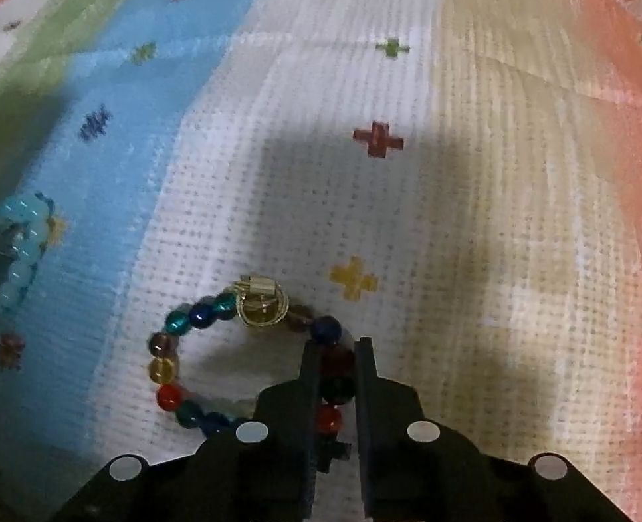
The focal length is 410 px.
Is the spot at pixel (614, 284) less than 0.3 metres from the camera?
Yes

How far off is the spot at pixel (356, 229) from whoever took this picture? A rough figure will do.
About 0.15 metres.

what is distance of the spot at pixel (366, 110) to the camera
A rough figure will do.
0.16 metres from the camera.

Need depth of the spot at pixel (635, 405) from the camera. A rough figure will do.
0.11 metres from the camera.

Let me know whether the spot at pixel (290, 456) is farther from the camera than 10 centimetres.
No

